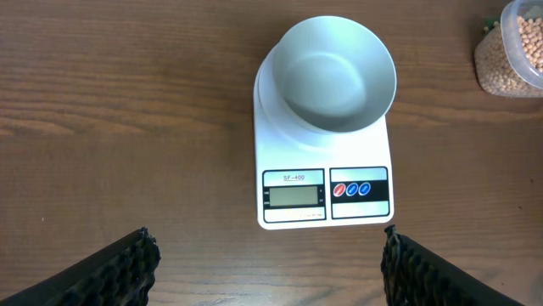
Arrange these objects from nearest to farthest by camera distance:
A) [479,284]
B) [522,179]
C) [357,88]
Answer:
[479,284], [357,88], [522,179]

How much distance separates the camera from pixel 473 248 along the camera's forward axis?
1.060ft

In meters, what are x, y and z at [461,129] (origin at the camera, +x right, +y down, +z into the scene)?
(0.243, -0.031, 0.354)

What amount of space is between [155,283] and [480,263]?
1.197ft

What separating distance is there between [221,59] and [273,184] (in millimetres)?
166

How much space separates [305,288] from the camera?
292 millimetres

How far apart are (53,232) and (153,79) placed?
0.624ft

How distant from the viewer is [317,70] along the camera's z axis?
0.301 meters

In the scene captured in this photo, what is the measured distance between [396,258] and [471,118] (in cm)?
35.9

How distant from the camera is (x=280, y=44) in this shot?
25.1 centimetres

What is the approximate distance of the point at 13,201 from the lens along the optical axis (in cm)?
27.6

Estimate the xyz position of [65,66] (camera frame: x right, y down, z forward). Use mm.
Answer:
(-237, -99, 311)

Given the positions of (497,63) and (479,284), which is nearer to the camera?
(479,284)

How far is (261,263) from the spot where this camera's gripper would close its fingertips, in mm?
214

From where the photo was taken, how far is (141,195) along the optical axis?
0.292 metres

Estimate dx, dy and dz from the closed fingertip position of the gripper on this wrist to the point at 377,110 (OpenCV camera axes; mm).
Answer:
(100, -75, 168)

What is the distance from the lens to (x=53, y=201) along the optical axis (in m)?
0.281

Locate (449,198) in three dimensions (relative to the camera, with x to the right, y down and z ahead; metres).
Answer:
(0.213, 0.055, 0.333)

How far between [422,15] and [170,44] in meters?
0.345

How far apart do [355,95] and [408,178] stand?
4.84 inches

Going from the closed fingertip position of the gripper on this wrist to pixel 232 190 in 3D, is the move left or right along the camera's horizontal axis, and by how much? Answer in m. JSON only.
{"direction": "left", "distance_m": 0.044}

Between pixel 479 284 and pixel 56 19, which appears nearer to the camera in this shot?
pixel 479 284

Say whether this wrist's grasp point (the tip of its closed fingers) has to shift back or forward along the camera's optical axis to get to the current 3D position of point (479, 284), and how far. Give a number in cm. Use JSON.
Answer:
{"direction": "back", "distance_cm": 3.3}

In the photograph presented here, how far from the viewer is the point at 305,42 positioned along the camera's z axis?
0.925ft

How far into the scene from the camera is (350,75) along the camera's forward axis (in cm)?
30.3

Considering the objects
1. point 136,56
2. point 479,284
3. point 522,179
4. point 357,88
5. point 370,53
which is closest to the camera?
point 479,284

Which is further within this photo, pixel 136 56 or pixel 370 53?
pixel 136 56
